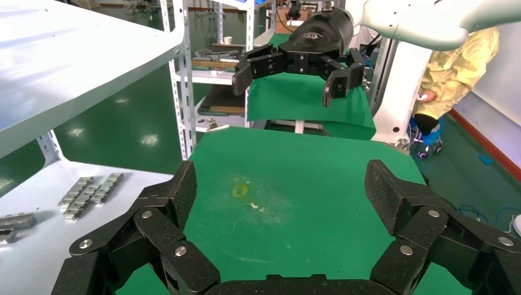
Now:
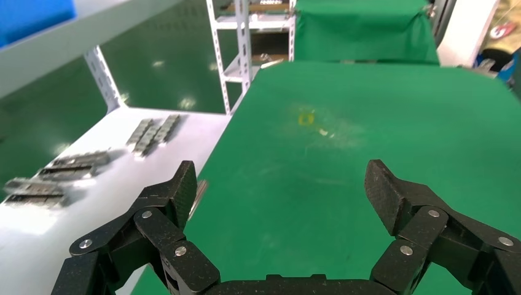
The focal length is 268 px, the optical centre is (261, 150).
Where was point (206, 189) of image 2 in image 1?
hidden
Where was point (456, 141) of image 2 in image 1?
[370, 217]
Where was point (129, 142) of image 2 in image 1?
[61, 203]
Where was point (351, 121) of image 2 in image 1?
[281, 194]
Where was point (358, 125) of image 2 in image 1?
[287, 199]
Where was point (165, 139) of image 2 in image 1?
[102, 200]
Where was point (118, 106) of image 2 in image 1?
[58, 159]
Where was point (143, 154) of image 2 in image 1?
[75, 217]
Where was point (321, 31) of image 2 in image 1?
[273, 92]
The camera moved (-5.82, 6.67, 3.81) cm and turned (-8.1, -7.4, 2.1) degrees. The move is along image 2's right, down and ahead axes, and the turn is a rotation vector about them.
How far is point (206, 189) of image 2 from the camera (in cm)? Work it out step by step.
In image 1: hidden, so can't triangulate
Estimated depth ≈ 41.2 cm
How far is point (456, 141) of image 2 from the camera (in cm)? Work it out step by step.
In image 1: (370, 217)
Lens distortion: small
Without the rotation = (370, 217) rotated by (8.1, 7.4, -2.1) degrees = (411, 176)
Parallax in x = 411 - 456 = -45 px
Pixels from centre = 411 - 261 = 150 px
Depth = (focal length × move right - pixels from centre × move ahead) / parallax = (268 × (-5.82) - 150 × 3.81) / (-45) = (-1559.76 - 571.5) / (-45) = -2131.26 / (-45) = 47.4 cm
